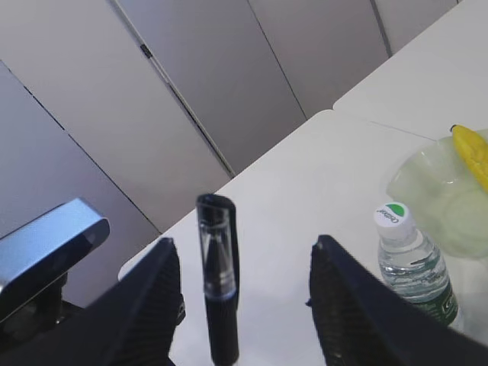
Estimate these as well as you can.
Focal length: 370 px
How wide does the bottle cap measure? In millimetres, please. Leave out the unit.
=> 31
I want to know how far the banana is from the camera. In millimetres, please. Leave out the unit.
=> 520
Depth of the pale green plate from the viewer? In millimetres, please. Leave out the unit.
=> 543
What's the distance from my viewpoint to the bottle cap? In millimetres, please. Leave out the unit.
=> 332
